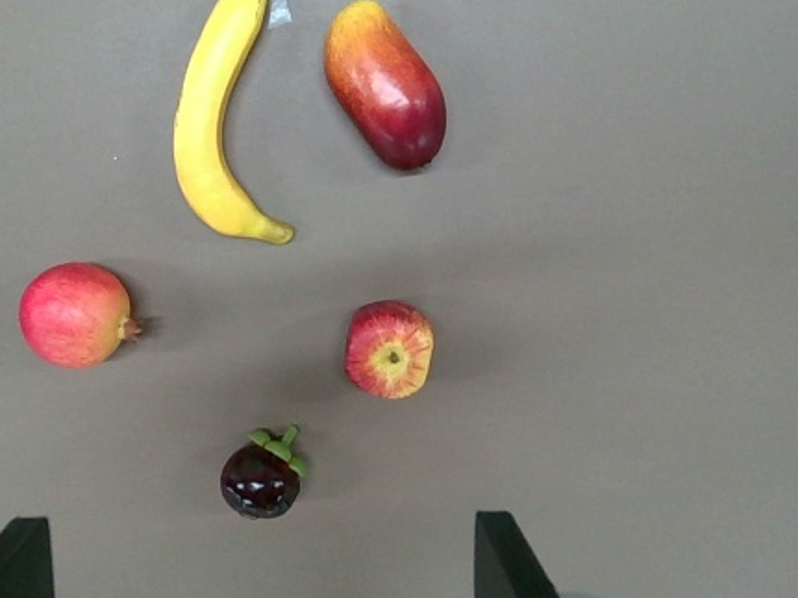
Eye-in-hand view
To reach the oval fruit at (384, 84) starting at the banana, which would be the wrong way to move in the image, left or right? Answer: Left.
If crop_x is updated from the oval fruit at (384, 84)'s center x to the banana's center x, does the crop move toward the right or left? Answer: Left.
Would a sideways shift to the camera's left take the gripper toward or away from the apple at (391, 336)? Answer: Away from.
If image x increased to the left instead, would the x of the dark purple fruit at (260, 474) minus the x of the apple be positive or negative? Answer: Positive.
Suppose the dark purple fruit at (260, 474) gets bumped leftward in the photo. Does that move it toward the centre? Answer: No.
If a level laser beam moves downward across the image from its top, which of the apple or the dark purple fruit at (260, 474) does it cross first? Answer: The apple.
